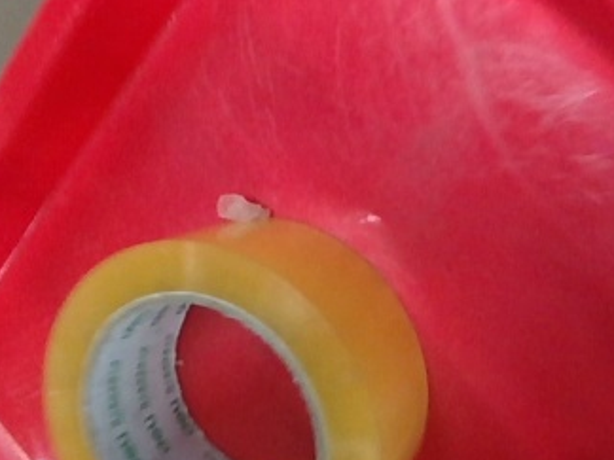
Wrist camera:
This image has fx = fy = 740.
The distance from the camera to pixel (503, 375) is 219 mm.
As far as I can tell, pixel (561, 74) is 199 mm from the camera.
The estimated depth of pixel (425, 203) from the camera is 220 mm.
Straight-line distance, pixel (395, 99) to pixel (317, 69): 27 mm.
